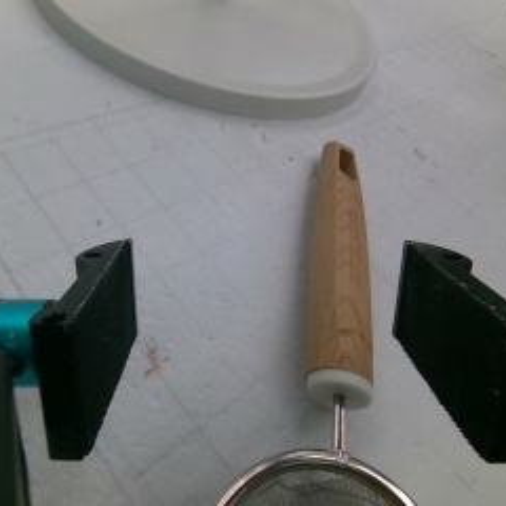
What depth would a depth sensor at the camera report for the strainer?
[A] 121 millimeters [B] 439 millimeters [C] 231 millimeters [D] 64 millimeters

[A]

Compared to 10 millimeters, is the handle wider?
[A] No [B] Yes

[B]

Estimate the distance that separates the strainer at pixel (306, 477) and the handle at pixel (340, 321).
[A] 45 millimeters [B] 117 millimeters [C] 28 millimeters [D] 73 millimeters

[A]

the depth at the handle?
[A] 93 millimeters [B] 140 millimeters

[B]

